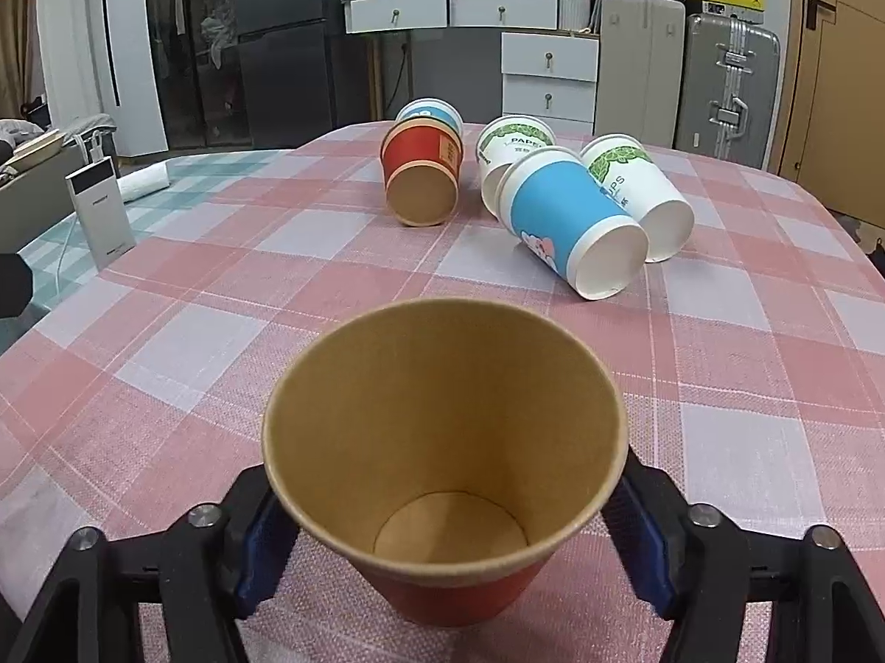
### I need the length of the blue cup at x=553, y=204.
Roughly 0.103 meters

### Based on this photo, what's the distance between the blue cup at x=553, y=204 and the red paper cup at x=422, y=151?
Roughly 0.126 meters

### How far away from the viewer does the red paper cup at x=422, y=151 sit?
Roughly 0.329 meters

